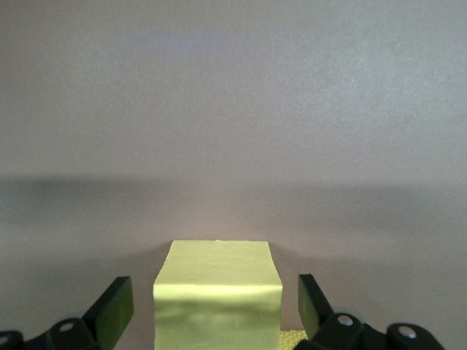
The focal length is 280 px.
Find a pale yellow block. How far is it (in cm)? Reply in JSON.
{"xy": [217, 289], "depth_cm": 13.4}
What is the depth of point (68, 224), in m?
0.188
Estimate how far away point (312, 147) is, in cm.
18.6
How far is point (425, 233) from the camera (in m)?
0.198
